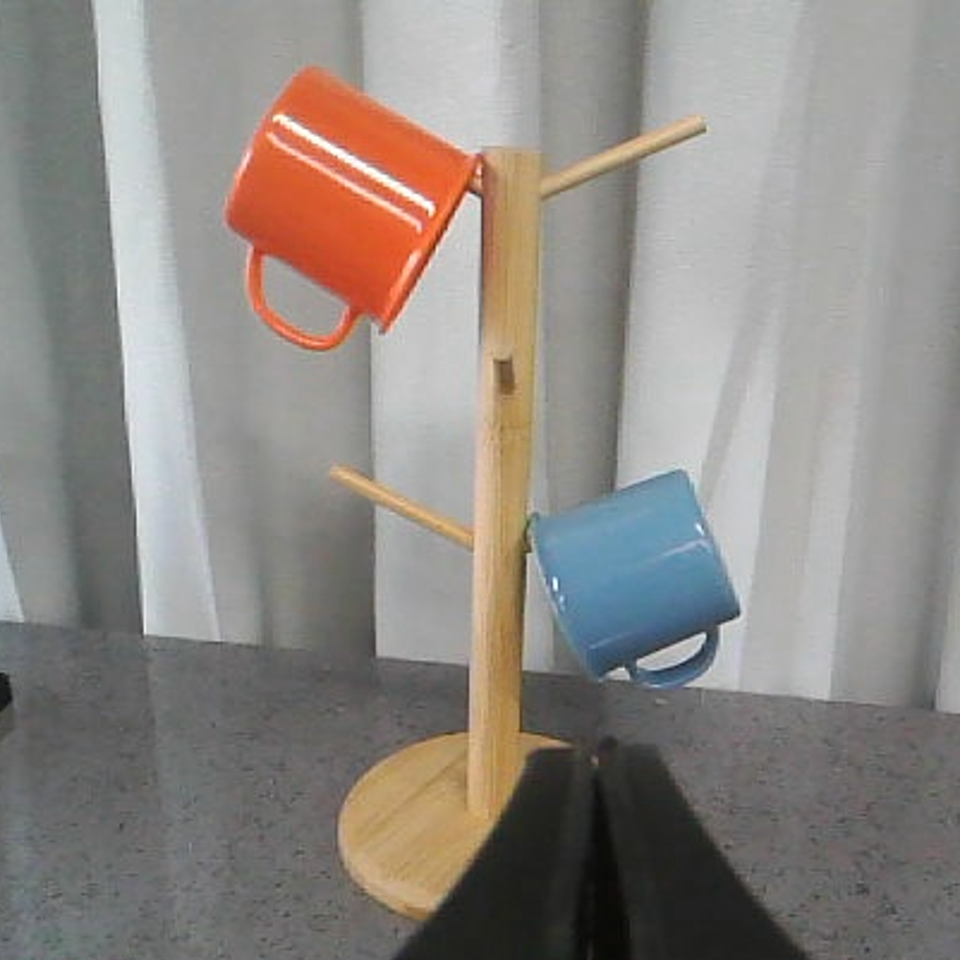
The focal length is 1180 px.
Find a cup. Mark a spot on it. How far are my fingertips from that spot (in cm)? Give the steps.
Where the fingertips would meet: at (621, 870), depth ≈ 11.7 cm
Cup: at (345, 192), depth ≈ 41.2 cm
Forward = object depth − fingertip depth = 41.2 − 11.7 = 29.5 cm
Right of the fingertips ≈ -8.8 cm
Down from the fingertips ≈ -15.5 cm
Straight-line distance = √(forward² + right² + down²) = √(29.5² + (-8.8)² + (-15.5)²) = 34.5 cm
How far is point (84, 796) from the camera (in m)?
0.541
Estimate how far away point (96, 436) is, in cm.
68.2
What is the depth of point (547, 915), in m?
0.086
